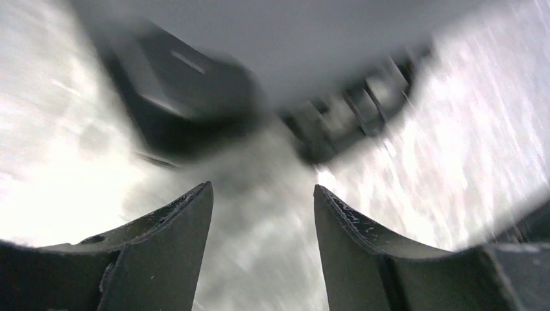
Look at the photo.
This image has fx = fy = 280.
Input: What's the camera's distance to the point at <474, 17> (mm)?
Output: 347 mm
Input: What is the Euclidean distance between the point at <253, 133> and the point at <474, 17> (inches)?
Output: 13.2 in
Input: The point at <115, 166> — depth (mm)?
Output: 179 mm
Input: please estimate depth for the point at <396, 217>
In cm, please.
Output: 26.9 cm
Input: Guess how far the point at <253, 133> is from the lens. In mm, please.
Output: 219 mm
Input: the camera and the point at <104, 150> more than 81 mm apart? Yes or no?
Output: Yes
